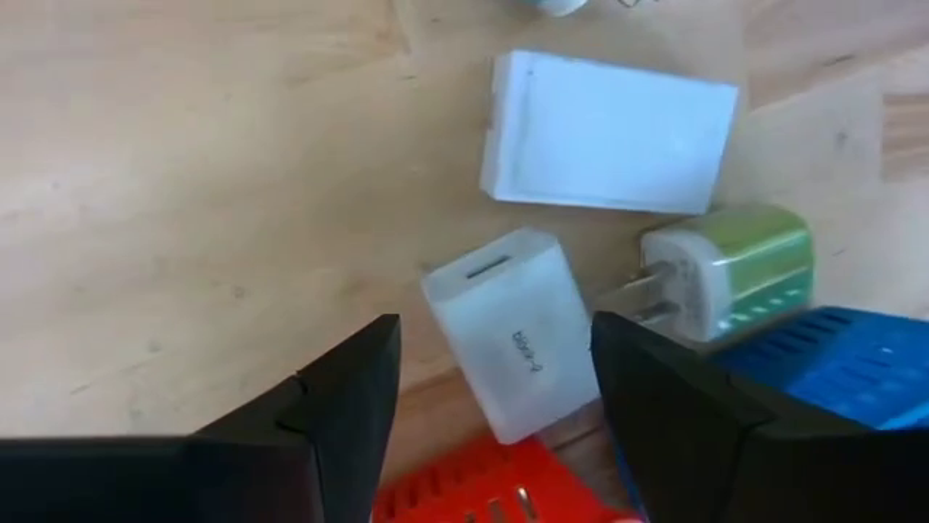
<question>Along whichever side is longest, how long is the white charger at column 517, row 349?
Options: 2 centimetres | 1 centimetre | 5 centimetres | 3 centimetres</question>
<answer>5 centimetres</answer>
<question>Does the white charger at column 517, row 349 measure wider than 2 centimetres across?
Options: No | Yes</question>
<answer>Yes</answer>
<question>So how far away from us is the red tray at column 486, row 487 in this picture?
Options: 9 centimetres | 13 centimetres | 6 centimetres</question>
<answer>13 centimetres</answer>
